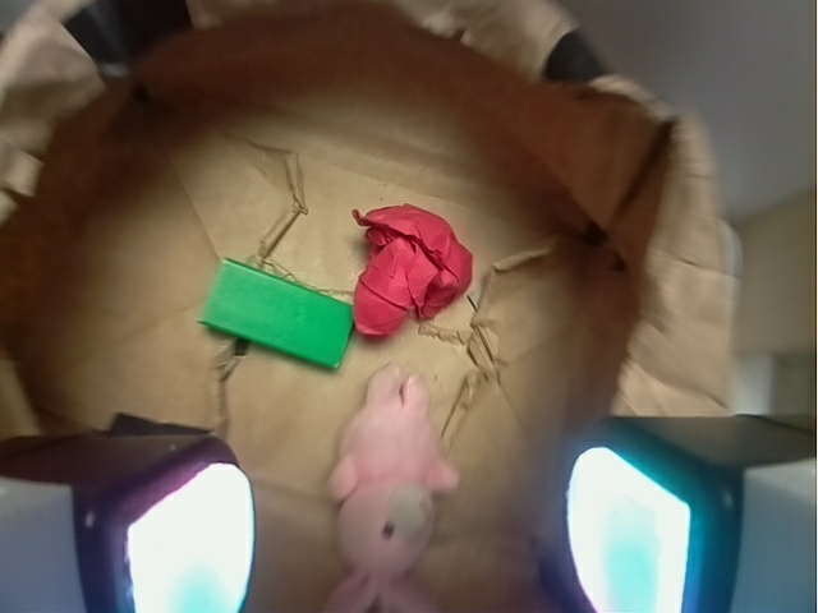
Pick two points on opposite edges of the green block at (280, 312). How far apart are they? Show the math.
Physical span ≈ 3.1 cm
Edges: (268, 347), (291, 281)
Span in pixels = √((291 - 268)² + (347 - 281)²) = 70 px
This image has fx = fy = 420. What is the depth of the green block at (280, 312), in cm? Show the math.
Depth = focal length · physical span / span in pixels = 420 · 3.1 / 70 = 18.6 cm
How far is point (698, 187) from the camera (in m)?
0.108
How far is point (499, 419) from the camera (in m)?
0.198
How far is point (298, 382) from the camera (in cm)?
19.3
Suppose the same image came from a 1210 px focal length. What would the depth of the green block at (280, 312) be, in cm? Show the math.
Depth = focal length · physical span / span in pixels = 1210 · 3.1 / 70 = 53.6 cm
